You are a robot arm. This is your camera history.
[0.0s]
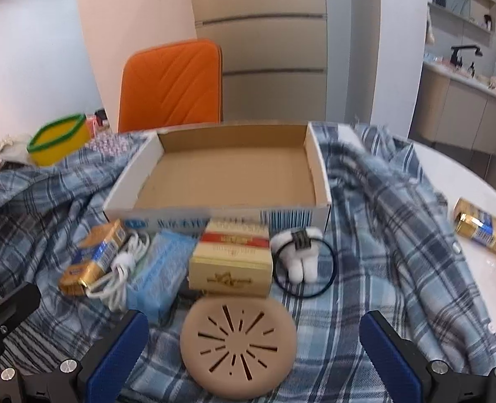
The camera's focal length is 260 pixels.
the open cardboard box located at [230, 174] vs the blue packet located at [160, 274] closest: blue packet
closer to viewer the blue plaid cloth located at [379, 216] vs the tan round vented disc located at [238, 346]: tan round vented disc
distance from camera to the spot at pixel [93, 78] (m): 2.619
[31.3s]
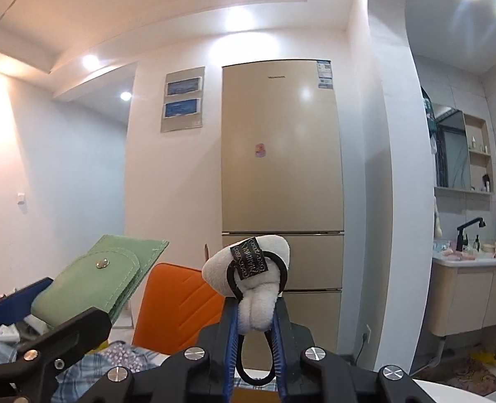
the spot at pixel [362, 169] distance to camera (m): 1.494
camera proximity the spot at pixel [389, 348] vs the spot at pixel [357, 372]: spot at pixel [357, 372]
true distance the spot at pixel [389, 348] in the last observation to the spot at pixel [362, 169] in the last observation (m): 1.067
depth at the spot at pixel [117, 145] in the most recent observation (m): 3.202
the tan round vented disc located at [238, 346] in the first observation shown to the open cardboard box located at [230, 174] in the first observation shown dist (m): 0.233
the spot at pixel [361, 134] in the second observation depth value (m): 1.506
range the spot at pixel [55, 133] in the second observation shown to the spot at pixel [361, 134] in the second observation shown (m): 3.036
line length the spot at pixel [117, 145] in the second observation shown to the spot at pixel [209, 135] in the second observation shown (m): 2.232
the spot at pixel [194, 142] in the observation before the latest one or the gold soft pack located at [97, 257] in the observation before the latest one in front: gold soft pack located at [97, 257] in the observation before the latest one
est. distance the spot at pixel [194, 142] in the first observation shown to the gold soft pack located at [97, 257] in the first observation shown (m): 0.243
